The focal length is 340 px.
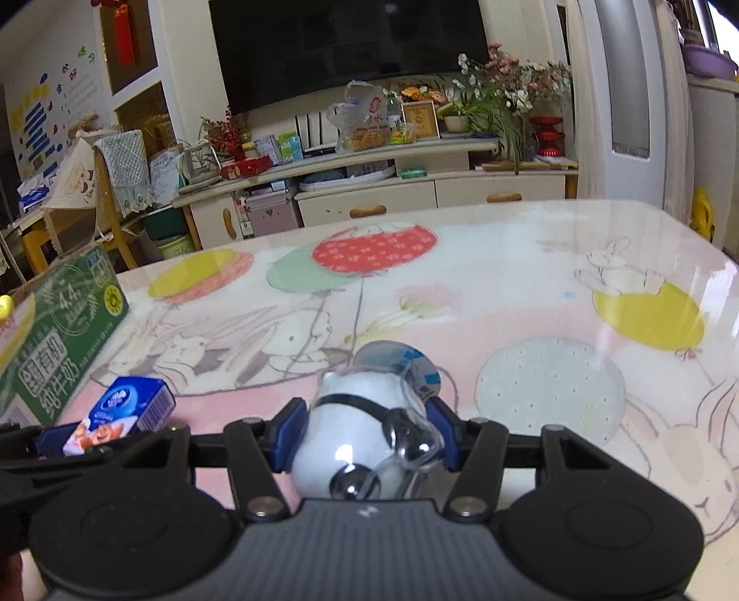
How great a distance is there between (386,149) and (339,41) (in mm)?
527

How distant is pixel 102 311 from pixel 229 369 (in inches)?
8.39

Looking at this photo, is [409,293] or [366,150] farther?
[366,150]

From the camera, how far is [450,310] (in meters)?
0.23

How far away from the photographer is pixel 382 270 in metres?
0.29

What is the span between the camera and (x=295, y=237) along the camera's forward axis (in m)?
0.41

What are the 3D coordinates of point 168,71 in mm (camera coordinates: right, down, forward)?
(-931, -1168, 1059)

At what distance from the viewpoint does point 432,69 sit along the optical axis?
3.368 feet

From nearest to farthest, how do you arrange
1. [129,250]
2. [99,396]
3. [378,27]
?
[99,396] < [378,27] < [129,250]

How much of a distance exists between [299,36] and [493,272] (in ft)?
4.45

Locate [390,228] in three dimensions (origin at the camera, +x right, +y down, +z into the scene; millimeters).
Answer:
(23, -107, 373)

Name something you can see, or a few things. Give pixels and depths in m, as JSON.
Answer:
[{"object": "table", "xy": [462, 287], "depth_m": 0.246}, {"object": "white bear-shaped container", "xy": [356, 439], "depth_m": 0.097}]

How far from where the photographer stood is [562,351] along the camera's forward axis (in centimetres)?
17.4

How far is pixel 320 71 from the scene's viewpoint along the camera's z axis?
1.07 m

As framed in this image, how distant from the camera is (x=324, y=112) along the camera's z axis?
1204mm

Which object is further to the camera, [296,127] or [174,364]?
[296,127]

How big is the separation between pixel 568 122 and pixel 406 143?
69.0 cm

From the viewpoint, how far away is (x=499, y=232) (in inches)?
12.46
